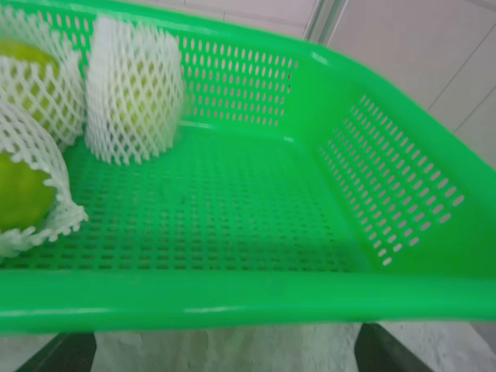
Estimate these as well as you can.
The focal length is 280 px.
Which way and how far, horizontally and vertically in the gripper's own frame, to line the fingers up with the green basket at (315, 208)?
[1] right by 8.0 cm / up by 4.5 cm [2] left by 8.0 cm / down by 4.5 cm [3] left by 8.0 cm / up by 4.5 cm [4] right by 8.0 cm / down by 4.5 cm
4
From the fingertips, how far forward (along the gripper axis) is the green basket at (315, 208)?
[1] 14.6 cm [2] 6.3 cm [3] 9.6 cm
1
